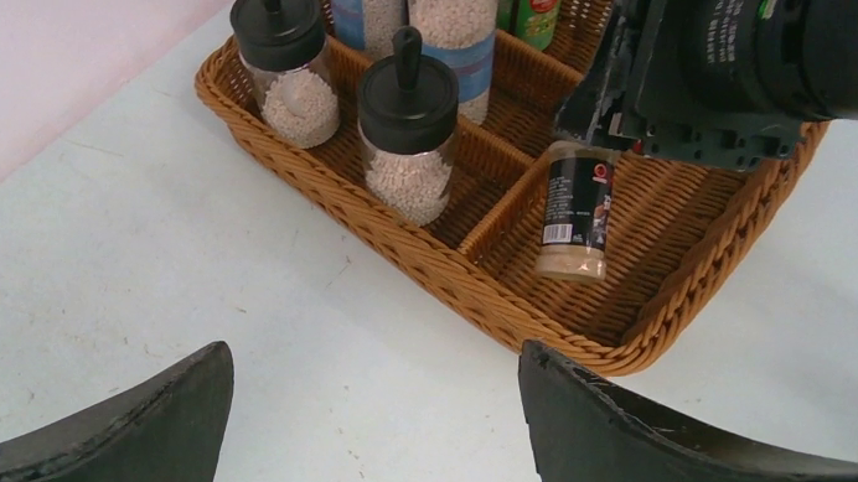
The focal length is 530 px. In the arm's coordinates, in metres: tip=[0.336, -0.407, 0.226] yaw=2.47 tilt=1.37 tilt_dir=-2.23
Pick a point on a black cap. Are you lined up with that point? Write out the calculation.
Black cap: pixel (409, 83)
Where the gripper would land if it went straight down: (409, 472)
Offset right in the image ≈ 0.012 m
Offset up in the image ≈ 0.194 m
Image right, in the arm's axes = (cos(yaw), sin(yaw)) = (cos(2.47), sin(2.47)) = (-0.783, 0.622)
Image up, in the arm's axes = (-sin(yaw), cos(yaw)) = (-0.622, -0.783)
Move = offset right × image right + offset up × image up = 0.012 × (-0.783, 0.622) + 0.194 × (-0.622, -0.783) = (-0.130, -0.144) m
Goal = tip + move = (0.336, -0.407) + (-0.130, -0.144) = (0.206, -0.551) m
Length of the move = √((-0.130)² + (-0.144)²) = 0.194 m
Lined up (within 0.02 m)? 0.194 ≥ 0.02, so no
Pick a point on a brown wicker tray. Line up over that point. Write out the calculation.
Brown wicker tray: pixel (693, 212)
Where the gripper would land if it went straight down: (409, 472)
Offset right in the image ≈ 0.214 m
Offset up in the image ≈ 0.173 m
Image right, in the arm's axes = (cos(yaw), sin(yaw)) = (cos(2.47), sin(2.47)) = (-0.783, 0.622)
Image up, in the arm's axes = (-sin(yaw), cos(yaw)) = (-0.622, -0.783)
Move = offset right × image right + offset up × image up = 0.214 × (-0.783, 0.622) + 0.173 × (-0.622, -0.783) = (-0.275, -0.002) m
Goal = tip + move = (0.336, -0.407) + (-0.275, -0.002) = (0.061, -0.409) m
Length of the move = √((-0.275)² + (-0.002)²) = 0.275 m
Lined up to begin with (within 0.02 m)? 0.275 ≥ 0.02, so no
